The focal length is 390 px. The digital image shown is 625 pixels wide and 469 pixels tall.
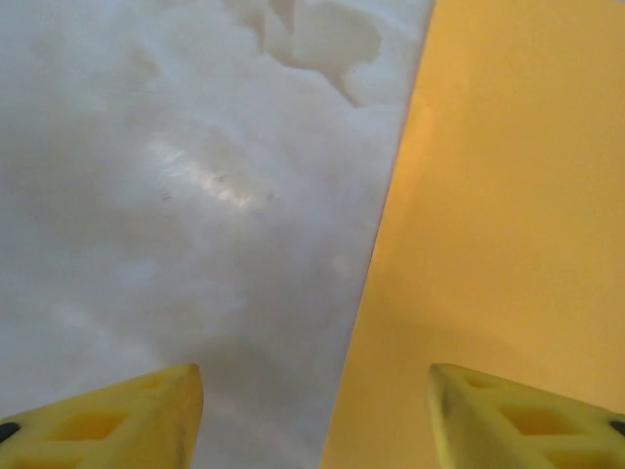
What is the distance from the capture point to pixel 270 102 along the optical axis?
0.401 ft

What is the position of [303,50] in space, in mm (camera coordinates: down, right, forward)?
(-60, -3, 122)

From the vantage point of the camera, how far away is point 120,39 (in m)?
0.119

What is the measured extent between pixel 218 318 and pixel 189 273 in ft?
0.056

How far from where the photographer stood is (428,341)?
0.422 feet

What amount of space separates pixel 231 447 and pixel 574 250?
13.4 cm

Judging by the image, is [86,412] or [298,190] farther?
[298,190]

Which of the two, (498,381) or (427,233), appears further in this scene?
(427,233)

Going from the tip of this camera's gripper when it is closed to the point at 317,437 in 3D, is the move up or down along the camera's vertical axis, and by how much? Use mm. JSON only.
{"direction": "down", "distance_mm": 31}

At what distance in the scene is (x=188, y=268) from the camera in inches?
4.84

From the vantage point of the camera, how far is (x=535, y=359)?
0.431 ft

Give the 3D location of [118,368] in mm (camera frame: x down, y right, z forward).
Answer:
(42, -63, 123)

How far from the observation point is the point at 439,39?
125 mm

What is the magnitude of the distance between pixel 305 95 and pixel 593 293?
0.392 feet

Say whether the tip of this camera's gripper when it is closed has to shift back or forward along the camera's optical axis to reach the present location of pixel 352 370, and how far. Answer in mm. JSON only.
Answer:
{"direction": "forward", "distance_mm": 34}

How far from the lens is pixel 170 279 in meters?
0.123

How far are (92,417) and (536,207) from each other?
0.453 feet

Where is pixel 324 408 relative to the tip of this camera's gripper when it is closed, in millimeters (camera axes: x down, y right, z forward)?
(21, 3, 34)

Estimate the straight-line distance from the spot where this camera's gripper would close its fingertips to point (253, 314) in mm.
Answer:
39

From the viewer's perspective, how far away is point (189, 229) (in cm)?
12.3

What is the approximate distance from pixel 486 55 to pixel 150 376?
137mm

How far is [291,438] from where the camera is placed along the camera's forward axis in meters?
0.127

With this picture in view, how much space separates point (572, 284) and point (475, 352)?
41 millimetres

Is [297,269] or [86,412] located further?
[297,269]

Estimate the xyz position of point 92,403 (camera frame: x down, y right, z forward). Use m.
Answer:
(0.031, -0.041, 0.071)
